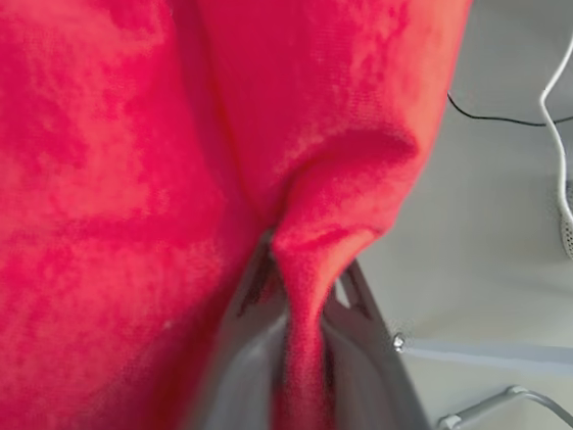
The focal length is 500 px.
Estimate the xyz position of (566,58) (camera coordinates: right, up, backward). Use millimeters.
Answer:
(820, 459, -1451)

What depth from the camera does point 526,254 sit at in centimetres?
132.8

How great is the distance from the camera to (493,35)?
47.05 inches

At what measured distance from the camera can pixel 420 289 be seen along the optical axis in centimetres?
105.2

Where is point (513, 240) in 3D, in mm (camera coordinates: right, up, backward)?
(578, -64, -1292)

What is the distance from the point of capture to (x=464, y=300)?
1156 millimetres

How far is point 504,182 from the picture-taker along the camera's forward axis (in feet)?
4.143

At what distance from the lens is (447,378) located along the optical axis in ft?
3.789

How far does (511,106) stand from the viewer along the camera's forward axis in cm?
125.5

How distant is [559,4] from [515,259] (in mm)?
778

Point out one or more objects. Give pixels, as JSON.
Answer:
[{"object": "white cable", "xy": [544, 94]}]

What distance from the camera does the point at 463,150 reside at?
113.9 cm
